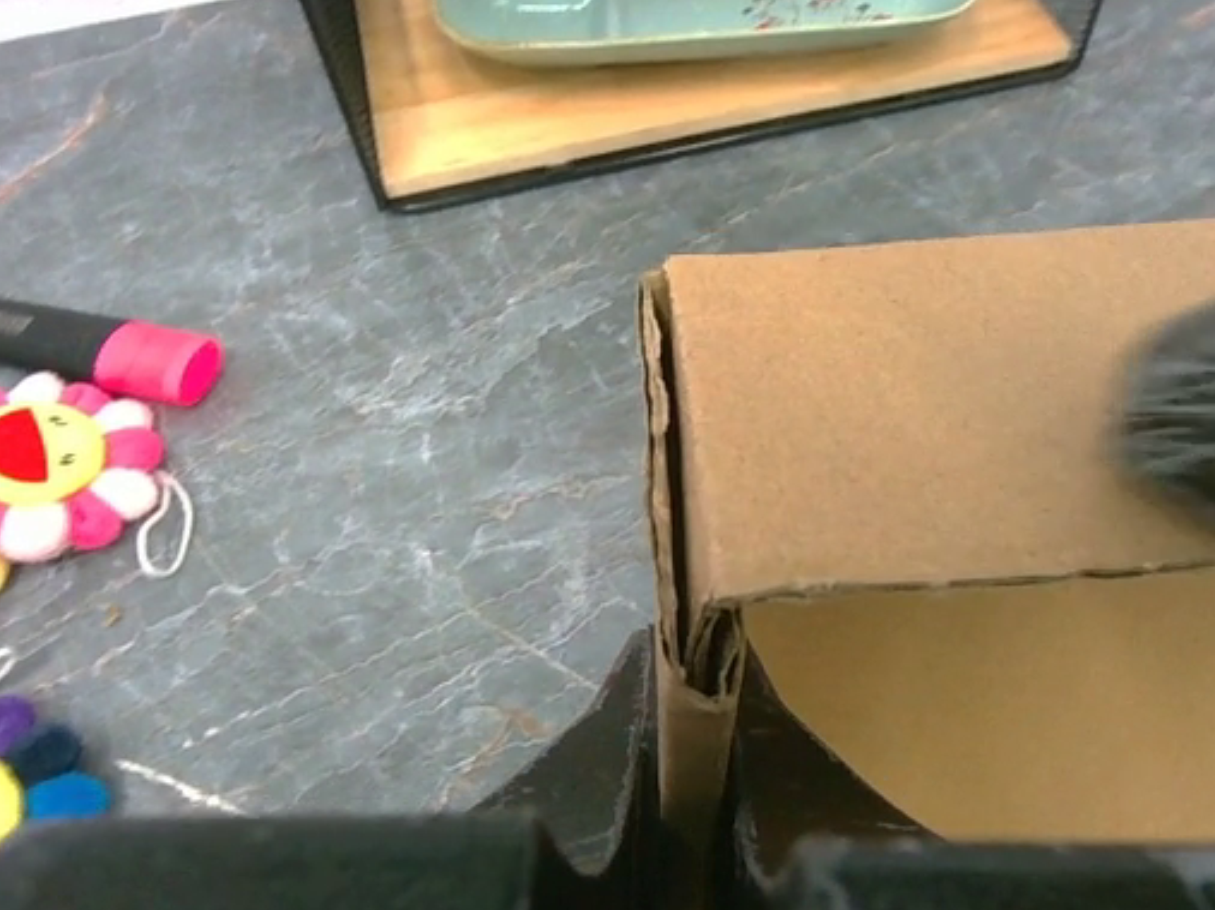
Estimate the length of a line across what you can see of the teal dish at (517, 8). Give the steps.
Actual span ≈ 20.5 cm
Edge pixels: (435, 10), (961, 10)
Span in the image = 961 - 435 = 526 px
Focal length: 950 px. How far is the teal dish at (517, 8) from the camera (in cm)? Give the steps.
Depth = focal length × actual span / span in the image = 950 × 20.5 / 526 = 37.0 cm
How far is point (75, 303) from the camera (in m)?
0.348
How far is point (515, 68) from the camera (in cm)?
38.5
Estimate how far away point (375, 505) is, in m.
0.302
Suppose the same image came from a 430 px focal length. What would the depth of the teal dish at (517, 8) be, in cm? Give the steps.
Depth = focal length × actual span / span in the image = 430 × 20.5 / 526 = 16.8 cm
